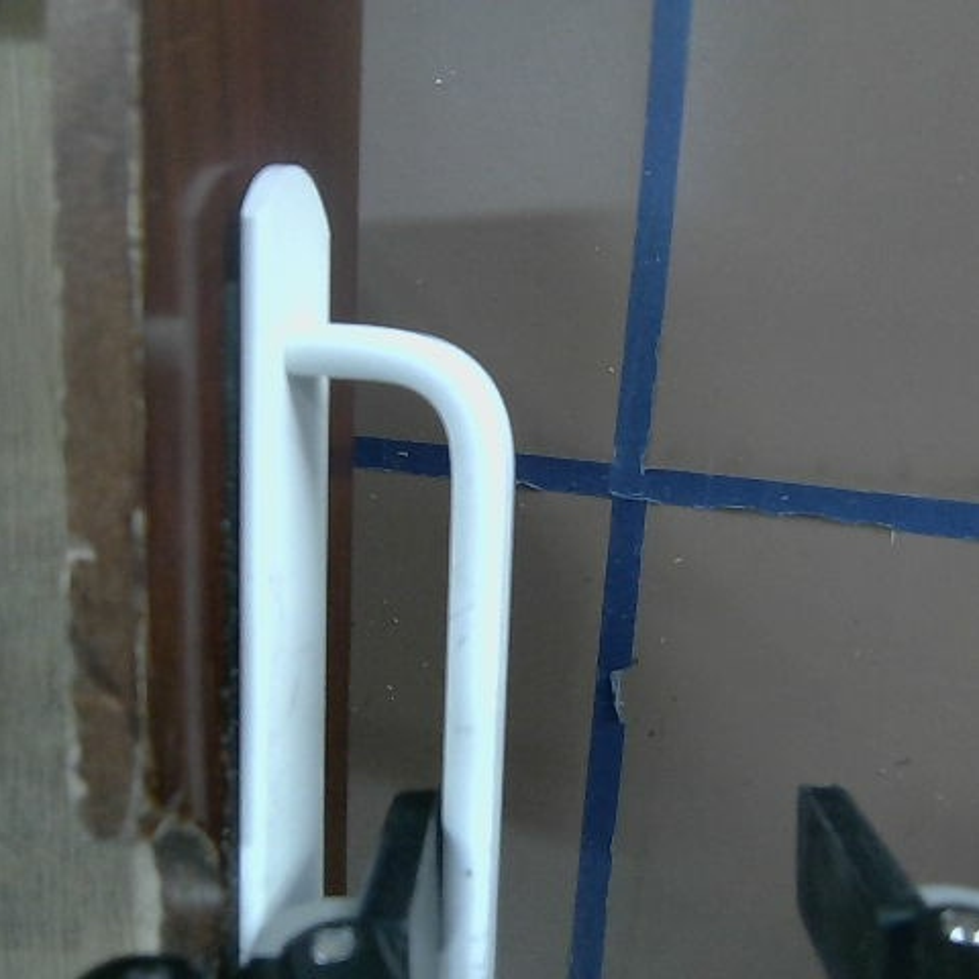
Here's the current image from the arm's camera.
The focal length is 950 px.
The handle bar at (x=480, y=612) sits 5.3 cm from the gripper's fingertips.
